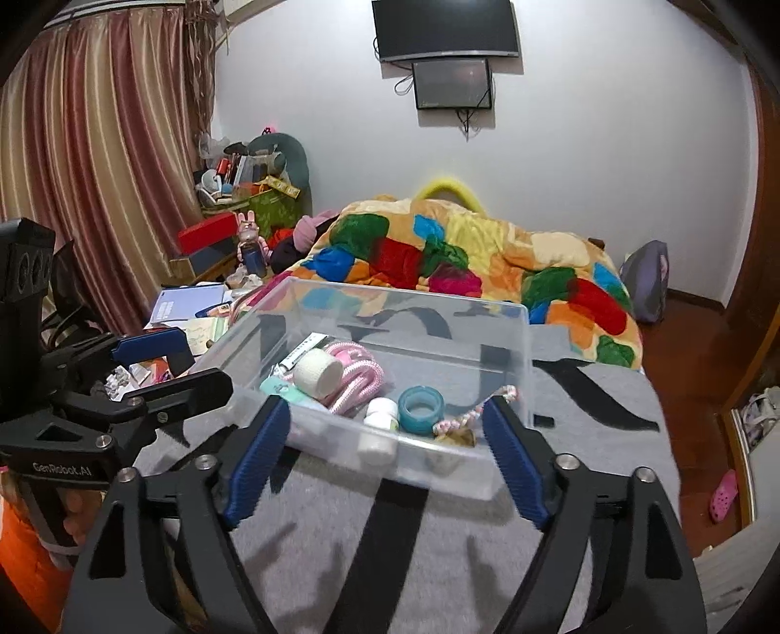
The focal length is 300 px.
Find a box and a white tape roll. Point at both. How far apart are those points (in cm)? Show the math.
Box: pixel (461, 346), depth ≈ 30.5 cm
White tape roll: pixel (318, 373), depth ≈ 22.3 cm
Offset across the image ≈ 13.2 cm
Depth offset = 30.5 - 22.3 = 8.2 cm
Distance = √(offset across the image² + depth offset²) = √(13.2² + 8.2²) = 15.5 cm
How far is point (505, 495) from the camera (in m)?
0.183
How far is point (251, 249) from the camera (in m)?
1.094
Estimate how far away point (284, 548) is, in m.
0.161
